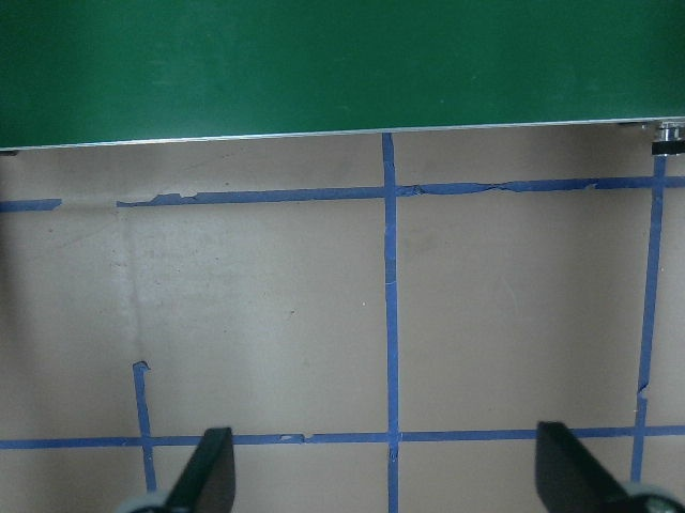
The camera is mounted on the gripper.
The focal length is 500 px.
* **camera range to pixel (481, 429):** 486 mm
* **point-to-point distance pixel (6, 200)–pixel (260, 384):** 293 mm
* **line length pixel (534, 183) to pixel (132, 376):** 424 mm
